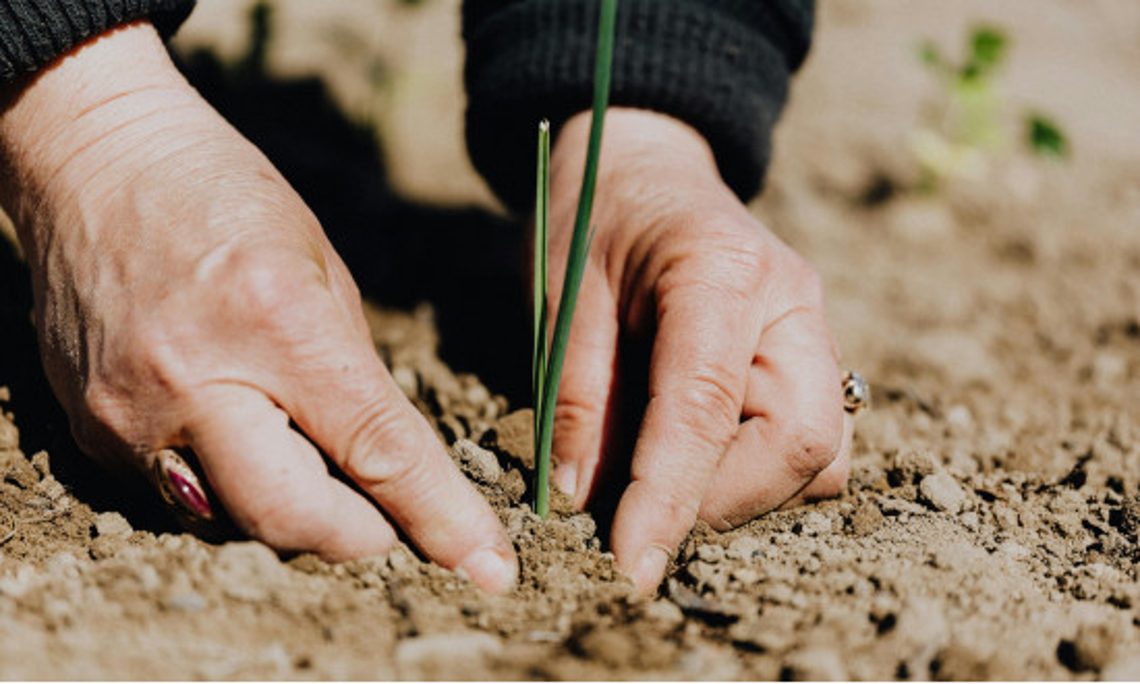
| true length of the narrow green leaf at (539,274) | 3.4 in |
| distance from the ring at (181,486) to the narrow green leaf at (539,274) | 4.0 in |
